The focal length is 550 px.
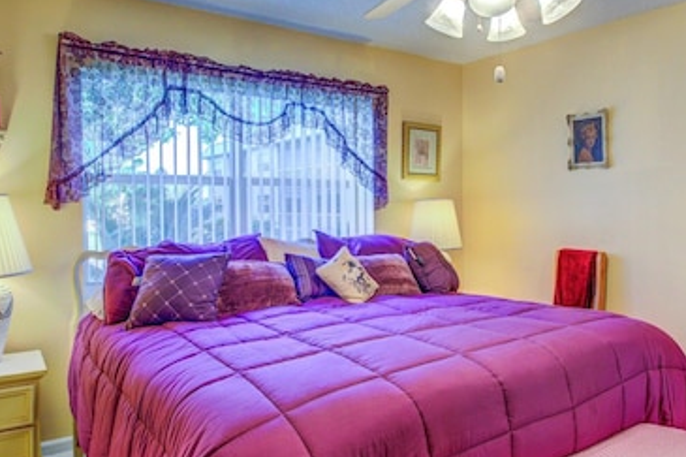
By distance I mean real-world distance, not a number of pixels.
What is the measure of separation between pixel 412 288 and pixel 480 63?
223cm

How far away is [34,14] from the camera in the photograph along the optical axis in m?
2.96

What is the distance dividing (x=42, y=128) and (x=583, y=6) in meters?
3.14

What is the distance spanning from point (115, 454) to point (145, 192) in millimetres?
1685

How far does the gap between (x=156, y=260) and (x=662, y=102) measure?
303 centimetres

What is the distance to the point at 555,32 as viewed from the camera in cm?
373

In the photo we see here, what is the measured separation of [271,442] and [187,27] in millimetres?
2774

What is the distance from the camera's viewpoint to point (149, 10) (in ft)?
10.7

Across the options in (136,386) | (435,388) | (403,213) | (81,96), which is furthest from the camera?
(403,213)

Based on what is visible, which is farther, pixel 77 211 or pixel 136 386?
pixel 77 211

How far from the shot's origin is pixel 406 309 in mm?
2754

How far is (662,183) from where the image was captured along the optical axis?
3.23 metres

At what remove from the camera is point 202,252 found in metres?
2.97

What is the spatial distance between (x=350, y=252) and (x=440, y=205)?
1.12m

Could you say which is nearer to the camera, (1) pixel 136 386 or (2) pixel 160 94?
(1) pixel 136 386

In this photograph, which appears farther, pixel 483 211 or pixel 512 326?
pixel 483 211

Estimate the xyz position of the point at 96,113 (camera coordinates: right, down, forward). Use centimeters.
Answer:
(-133, -63, 311)

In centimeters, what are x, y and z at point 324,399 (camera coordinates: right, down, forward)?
(-5, 46, 151)

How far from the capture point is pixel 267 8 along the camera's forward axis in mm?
3371

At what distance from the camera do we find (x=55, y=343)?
120 inches

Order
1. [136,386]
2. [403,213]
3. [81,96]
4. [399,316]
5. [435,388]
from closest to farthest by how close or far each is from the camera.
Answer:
[435,388], [136,386], [399,316], [81,96], [403,213]

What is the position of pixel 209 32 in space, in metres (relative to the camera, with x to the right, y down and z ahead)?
(-0.81, -1.21, 3.45)

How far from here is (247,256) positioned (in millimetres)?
3152
